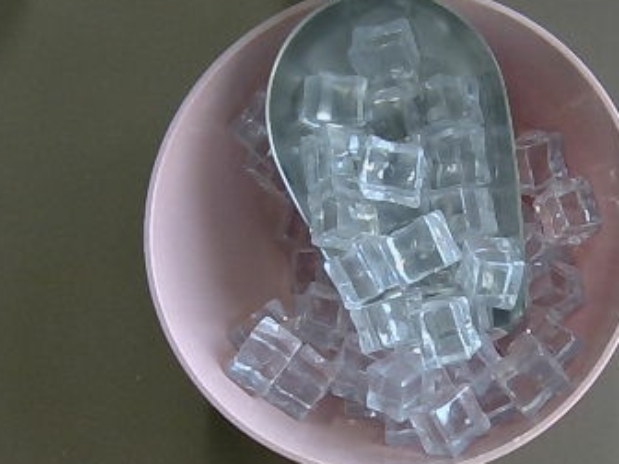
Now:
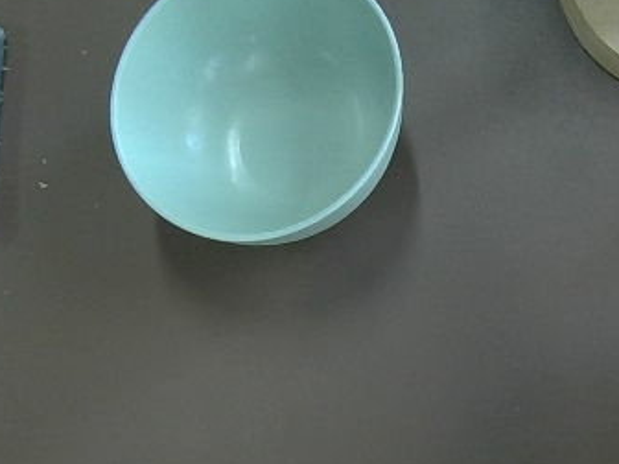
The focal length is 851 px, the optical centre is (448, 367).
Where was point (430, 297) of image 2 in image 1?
[28, 67]
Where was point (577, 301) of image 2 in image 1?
[156, 88]
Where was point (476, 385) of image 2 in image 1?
[55, 151]
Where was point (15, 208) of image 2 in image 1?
out of view
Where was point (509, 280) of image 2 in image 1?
[100, 62]
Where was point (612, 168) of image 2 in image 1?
out of view
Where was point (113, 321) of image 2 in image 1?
out of view
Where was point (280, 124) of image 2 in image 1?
out of view
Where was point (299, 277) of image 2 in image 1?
out of view
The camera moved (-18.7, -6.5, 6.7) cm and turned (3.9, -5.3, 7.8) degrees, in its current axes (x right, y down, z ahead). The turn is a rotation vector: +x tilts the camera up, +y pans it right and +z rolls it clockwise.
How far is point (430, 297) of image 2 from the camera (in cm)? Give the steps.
Match in image 1: (28, 67)
Lens distortion: small
Corrected for the turn = (28, 67) rotated by (-3.9, 5.3, -7.8) degrees = (98, 192)
Disparity in x = 98 − 430 = -332 px
Pixels from centre = 98 − 448 = -350 px
Depth = (focal length × move right − pixels from centre × move ahead) / disparity = (851 × (-18.7) − (-350) × 6.7) / (-332) = (-15913.7 − (-2345)) / (-332) = -13568.7 / (-332) = 40.9 cm
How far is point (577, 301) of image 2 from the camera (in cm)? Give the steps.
Match in image 1: (156, 88)
Lens distortion: small
Corrected for the turn = (156, 88) rotated by (-3.9, 5.3, -7.8) degrees = (216, 192)
Disparity in x = 216 − 577 = -361 px
Pixels from centre = 216 − 448 = -232 px
Depth = (focal length × move right − pixels from centre × move ahead) / disparity = (851 × (-18.7) − (-232) × 6.7) / (-361) = (-15913.7 − (-1554.4)) / (-361) = -14359.3 / (-361) = 39.8 cm
